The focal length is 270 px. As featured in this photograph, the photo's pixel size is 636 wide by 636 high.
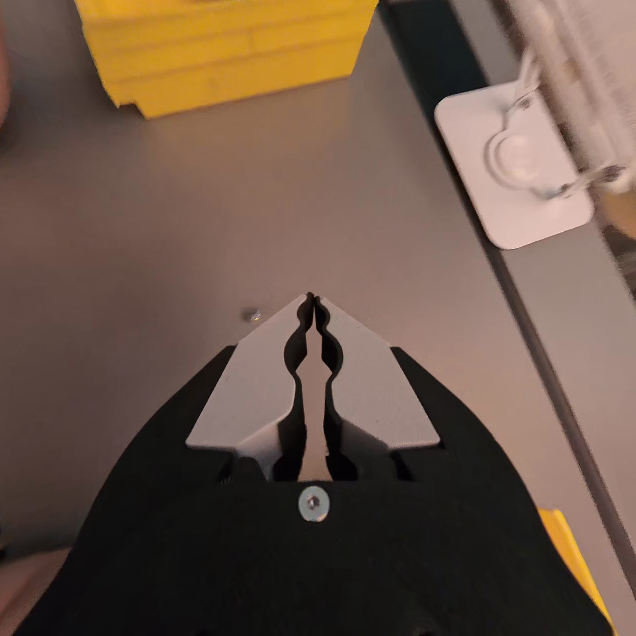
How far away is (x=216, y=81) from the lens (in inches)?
11.63

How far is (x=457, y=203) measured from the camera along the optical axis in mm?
349

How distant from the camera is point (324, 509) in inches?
1.97

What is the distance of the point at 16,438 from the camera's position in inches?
9.98

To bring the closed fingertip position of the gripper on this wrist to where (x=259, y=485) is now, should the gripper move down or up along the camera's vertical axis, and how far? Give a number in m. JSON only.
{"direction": "down", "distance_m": 0.048}

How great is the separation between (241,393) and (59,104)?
438 mm

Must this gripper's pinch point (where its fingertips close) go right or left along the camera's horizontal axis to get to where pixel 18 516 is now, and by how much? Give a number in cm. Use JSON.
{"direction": "left", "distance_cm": 27.4}

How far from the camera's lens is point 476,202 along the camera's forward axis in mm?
347

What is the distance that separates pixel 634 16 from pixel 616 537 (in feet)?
1.648

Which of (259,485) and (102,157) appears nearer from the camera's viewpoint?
(259,485)

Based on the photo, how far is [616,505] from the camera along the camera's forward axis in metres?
0.318

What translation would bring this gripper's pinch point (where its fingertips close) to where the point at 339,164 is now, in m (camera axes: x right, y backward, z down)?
(0.029, -0.183, -0.178)

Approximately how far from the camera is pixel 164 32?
9.24 inches

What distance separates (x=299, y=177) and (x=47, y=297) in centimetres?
30.0

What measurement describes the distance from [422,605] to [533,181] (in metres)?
0.476

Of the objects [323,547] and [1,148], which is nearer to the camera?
[323,547]

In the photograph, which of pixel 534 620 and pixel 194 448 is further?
pixel 194 448

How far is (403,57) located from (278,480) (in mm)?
561

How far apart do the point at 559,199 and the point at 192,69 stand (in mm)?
468

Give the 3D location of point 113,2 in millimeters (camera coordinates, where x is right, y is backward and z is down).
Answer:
(-250, -326, -386)

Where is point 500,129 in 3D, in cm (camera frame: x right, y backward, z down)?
(25.2, -36.8, -26.0)

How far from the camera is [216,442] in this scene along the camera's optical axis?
6.4 cm

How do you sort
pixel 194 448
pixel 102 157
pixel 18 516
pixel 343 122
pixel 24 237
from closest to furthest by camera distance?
pixel 194 448, pixel 18 516, pixel 24 237, pixel 102 157, pixel 343 122

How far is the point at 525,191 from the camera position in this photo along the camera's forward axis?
35.9cm

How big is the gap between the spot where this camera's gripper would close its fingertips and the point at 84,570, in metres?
0.127

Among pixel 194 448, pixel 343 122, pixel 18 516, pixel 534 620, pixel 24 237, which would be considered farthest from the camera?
pixel 343 122

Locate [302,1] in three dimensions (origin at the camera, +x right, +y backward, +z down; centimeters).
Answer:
(-1.4, -24.9, -29.6)
